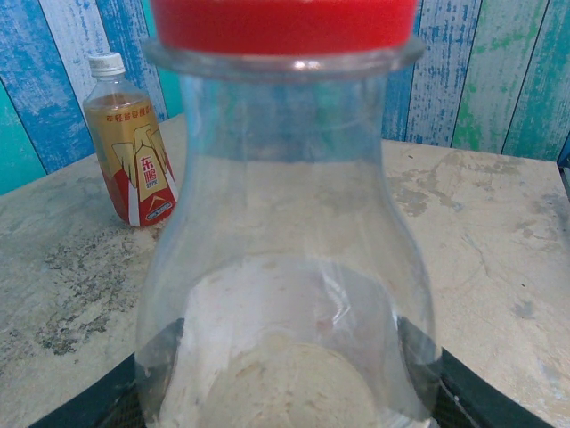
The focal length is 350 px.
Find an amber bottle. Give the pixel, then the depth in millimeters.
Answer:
[134,152], 361 millimeters

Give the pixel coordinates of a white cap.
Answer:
(107, 62)

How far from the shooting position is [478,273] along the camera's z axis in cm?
32.3

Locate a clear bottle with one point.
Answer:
(285, 223)

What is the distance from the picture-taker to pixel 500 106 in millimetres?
552

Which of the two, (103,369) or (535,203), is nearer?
(103,369)

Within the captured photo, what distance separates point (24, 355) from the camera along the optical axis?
0.27 m

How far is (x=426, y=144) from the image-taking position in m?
0.64

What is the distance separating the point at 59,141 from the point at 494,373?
0.65 metres

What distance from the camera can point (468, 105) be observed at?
572mm

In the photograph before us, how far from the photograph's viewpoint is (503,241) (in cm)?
36.1

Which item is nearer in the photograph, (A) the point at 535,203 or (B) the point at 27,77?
(A) the point at 535,203

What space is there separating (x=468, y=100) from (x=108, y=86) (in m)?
0.53

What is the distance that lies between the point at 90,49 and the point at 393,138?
1.826ft

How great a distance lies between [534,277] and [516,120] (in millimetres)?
345

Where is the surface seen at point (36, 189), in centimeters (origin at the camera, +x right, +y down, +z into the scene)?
(-36.6, -3.6, 50.2)

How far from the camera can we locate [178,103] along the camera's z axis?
783 mm

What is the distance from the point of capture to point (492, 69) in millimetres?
530

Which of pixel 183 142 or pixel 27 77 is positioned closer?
pixel 27 77

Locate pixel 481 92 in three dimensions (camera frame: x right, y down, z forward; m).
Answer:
(0.312, -0.196, 0.552)
